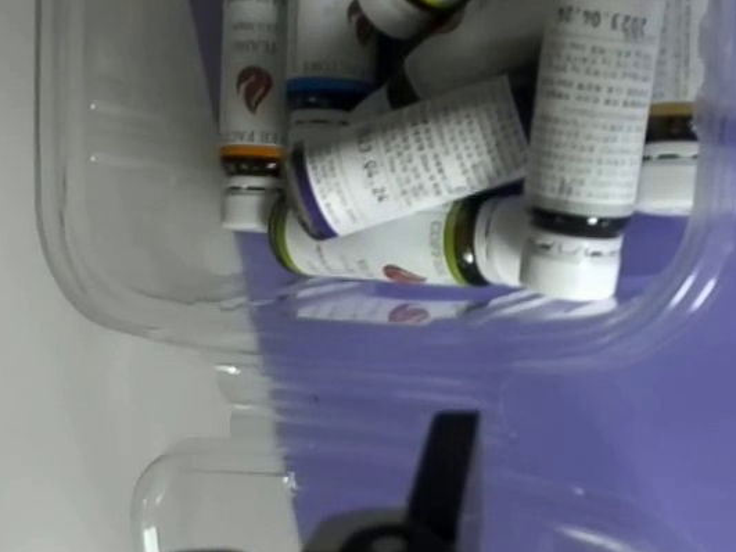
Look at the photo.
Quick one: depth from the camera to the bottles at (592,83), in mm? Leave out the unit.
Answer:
202
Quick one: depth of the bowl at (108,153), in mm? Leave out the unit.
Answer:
360
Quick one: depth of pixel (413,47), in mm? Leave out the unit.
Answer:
277
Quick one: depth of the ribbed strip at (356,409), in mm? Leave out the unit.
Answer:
293
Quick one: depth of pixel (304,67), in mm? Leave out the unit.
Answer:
275
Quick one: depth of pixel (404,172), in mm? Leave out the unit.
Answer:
237
